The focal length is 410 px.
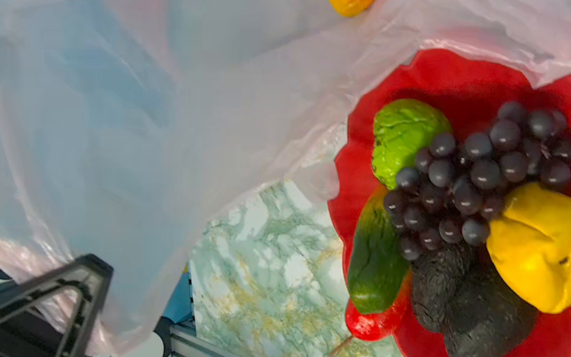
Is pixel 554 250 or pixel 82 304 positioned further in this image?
pixel 82 304

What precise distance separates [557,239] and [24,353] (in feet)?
0.97

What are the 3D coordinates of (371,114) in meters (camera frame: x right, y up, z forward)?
(0.077, 0.053, 0.358)

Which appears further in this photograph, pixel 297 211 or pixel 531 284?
pixel 297 211

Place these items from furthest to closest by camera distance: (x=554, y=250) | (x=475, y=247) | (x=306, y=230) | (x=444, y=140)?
(x=306, y=230), (x=475, y=247), (x=444, y=140), (x=554, y=250)

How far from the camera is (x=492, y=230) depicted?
241 millimetres

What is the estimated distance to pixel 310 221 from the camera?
1.570ft

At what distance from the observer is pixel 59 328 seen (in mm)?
268

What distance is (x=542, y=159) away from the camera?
235 mm

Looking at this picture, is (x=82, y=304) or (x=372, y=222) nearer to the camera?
(x=82, y=304)

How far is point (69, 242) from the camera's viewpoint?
0.27m

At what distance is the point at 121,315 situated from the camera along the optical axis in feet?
0.92

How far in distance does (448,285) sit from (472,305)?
0.03 m

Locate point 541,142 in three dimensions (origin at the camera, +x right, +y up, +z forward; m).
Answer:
(0.165, 0.023, 0.236)

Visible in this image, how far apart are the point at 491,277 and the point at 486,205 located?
6.3 centimetres

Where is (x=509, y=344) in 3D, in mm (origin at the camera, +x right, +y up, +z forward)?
(155, -109, 255)

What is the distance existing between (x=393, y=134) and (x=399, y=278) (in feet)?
0.33

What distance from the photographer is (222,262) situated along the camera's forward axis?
620 millimetres

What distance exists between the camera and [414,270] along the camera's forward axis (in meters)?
0.32

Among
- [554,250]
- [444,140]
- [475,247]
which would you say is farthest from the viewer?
[475,247]

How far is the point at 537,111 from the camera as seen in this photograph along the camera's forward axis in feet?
0.75

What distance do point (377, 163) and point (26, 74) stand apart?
211 mm

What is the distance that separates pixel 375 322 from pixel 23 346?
210 mm
